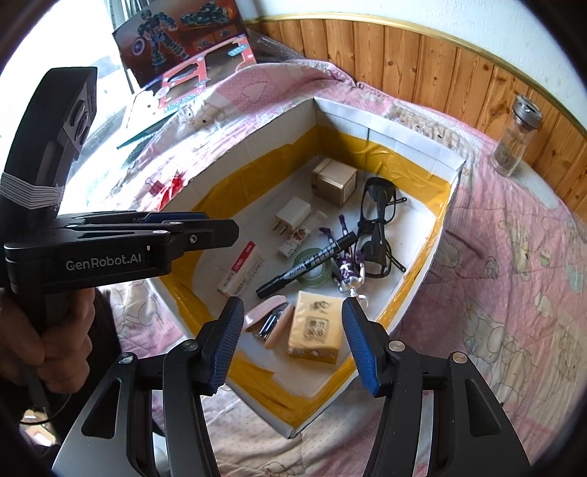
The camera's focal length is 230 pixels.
Can you measure pixel <117, 139> to pixel <410, 192>? Give it in mm.
792 mm
Of the white box at <411, 145> and the small tan carton at <336, 182>, which has the smaller depth?
The white box
What's the depth of the white plug at <292, 217> in this frame? Give it in mm.
301 mm
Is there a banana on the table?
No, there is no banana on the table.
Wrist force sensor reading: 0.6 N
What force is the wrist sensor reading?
0.6 N
does pixel <297, 209> exceed 470 mm in distance from the camera
No
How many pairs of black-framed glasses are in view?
One pair
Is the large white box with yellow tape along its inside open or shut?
Open
